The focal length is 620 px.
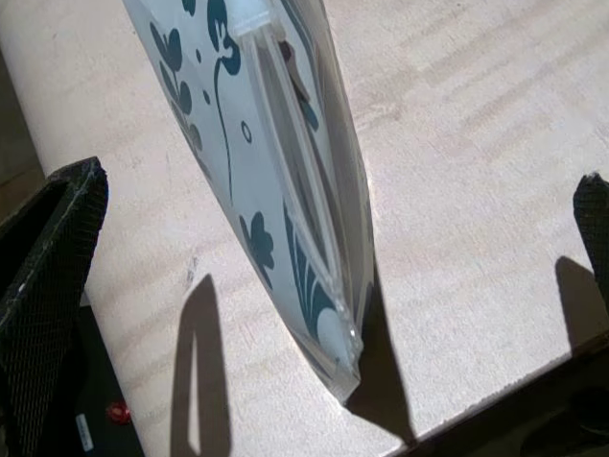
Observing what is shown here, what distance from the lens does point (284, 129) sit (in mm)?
96

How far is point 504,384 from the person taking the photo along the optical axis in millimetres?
156

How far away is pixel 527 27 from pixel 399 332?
102 mm

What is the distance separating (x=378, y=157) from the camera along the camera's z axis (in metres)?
0.18

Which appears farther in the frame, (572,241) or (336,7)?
(336,7)

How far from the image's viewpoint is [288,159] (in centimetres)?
9.8

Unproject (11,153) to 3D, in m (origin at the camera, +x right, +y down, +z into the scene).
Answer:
(-0.575, -0.149, 1.189)

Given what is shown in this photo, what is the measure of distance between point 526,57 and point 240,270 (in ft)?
0.35

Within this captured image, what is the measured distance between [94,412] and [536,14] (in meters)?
0.70

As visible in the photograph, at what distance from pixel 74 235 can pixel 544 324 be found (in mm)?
118

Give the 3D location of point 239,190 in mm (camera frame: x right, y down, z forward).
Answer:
(-13, -8, 126)

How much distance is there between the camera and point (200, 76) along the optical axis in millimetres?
121

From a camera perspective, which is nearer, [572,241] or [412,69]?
[572,241]

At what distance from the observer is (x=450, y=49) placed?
0.623ft

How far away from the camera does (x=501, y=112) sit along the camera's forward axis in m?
0.18

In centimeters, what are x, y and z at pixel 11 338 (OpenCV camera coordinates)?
(-3.7, 1.4, 7.7)

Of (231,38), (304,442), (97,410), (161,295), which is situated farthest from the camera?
(97,410)

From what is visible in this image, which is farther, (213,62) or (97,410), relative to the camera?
(97,410)

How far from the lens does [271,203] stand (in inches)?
4.28

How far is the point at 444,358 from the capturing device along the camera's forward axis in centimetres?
16.1

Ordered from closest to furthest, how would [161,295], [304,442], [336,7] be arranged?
[304,442] < [161,295] < [336,7]

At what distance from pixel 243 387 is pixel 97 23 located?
14.1cm

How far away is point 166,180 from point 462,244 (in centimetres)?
9.2
